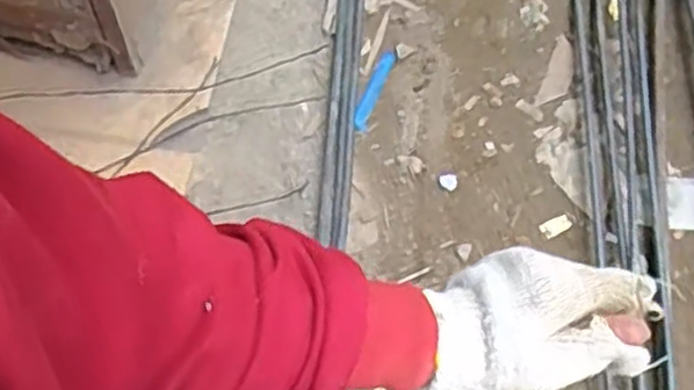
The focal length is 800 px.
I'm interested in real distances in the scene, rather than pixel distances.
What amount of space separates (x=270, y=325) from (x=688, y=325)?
451 millimetres

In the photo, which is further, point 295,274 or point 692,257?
point 692,257

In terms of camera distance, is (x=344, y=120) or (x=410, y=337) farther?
(x=344, y=120)

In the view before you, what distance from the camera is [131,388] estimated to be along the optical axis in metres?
0.353

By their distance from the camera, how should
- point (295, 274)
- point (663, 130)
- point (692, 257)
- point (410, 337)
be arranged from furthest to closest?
point (663, 130) → point (692, 257) → point (410, 337) → point (295, 274)

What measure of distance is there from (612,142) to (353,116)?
25.3 cm

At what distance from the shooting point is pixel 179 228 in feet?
1.177

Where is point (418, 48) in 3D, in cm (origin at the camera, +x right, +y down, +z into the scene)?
(7.3, -15.0, 81.2)

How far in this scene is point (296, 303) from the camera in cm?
38.5

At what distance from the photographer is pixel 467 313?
1.443 ft

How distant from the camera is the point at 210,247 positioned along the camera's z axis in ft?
1.211

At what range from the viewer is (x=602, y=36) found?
82.5cm

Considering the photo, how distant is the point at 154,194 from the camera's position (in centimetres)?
37.0

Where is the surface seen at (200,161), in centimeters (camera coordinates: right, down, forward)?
(-12.7, -2.9, 69.2)

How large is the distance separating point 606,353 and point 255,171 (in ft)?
1.220

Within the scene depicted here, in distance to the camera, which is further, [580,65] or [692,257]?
[580,65]

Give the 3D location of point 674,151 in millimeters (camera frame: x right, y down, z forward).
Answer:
(319, -42, 770)

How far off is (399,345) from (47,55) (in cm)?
46.7

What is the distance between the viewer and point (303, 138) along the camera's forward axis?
72.8cm

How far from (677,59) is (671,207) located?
0.183 meters

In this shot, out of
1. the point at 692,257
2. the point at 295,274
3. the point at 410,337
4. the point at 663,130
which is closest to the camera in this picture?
the point at 295,274

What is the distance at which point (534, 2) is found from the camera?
82.8 cm

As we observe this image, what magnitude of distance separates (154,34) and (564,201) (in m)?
0.409
